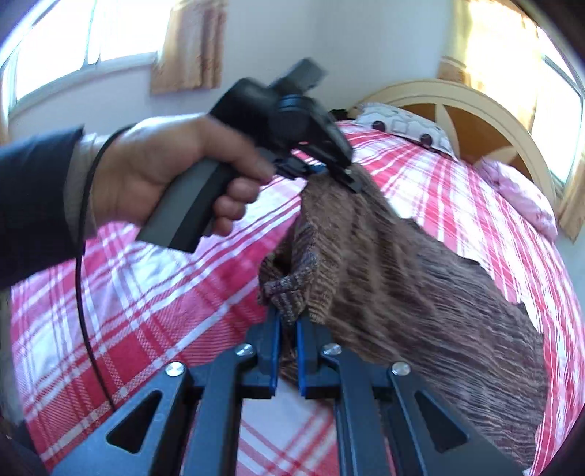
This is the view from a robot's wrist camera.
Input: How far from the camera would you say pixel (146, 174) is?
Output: ~4.3 inches
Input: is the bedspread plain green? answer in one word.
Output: no
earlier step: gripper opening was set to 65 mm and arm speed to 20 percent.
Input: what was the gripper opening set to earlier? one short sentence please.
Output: the gripper opening was set to 65 mm.
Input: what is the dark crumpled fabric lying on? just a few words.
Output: the red and white bedspread
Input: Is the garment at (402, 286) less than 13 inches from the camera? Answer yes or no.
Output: yes
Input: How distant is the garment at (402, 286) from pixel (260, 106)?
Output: ~7.5 inches
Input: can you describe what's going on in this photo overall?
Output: a hand in a dark sleeve holds a black device with a cable near some dark, crumpled fabric on a bed. the bed has a red and white patterned cover and a curved headboard, with pillows at the far end. black gripper jaws reach in from the bottom, close to the fabric.
